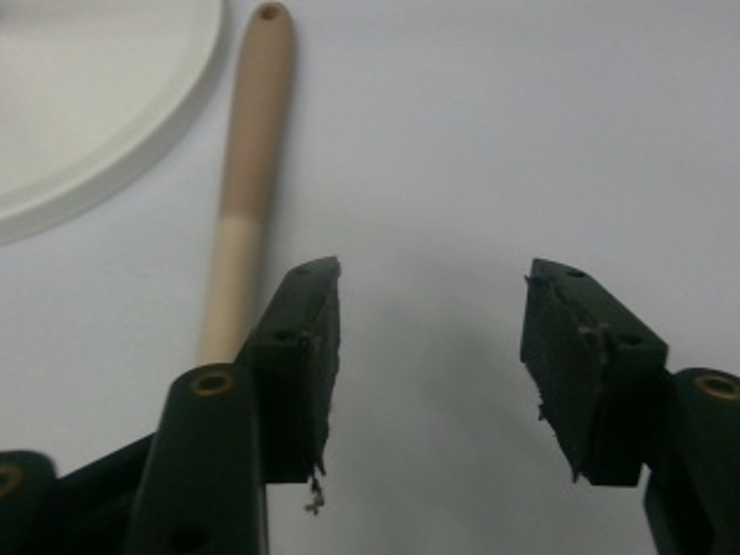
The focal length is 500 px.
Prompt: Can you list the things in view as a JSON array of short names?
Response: ["round white plate-like object", "brown and beige handle", "black gripper fingers", "white surface"]

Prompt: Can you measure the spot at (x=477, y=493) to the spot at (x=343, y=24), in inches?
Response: Approximately 7.9 inches.

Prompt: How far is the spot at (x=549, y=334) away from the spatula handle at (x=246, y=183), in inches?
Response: Approximately 4.7 inches.

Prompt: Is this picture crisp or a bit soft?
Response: It is a bit soft and blurry, with dull, greyish lighting.

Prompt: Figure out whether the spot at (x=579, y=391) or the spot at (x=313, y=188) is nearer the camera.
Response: The spot at (x=579, y=391).

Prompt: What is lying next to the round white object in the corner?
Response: A long two-tone brown and beige handle is lying next to it.

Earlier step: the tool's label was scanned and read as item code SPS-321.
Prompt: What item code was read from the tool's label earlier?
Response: SPS-321

